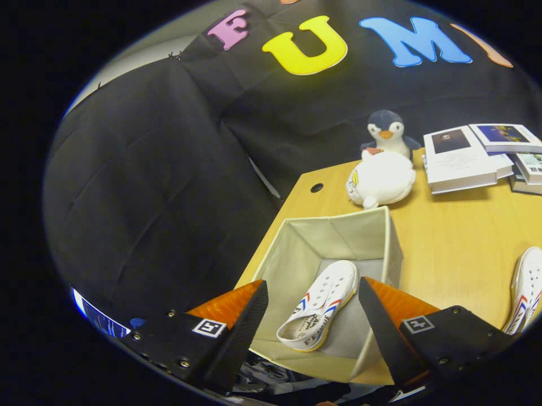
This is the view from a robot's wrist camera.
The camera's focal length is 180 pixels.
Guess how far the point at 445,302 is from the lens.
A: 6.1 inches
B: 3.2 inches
A
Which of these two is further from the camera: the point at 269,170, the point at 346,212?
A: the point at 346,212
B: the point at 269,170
B
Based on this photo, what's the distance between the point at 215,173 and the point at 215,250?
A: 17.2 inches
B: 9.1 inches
A
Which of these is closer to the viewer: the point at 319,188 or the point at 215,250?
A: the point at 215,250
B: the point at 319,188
B
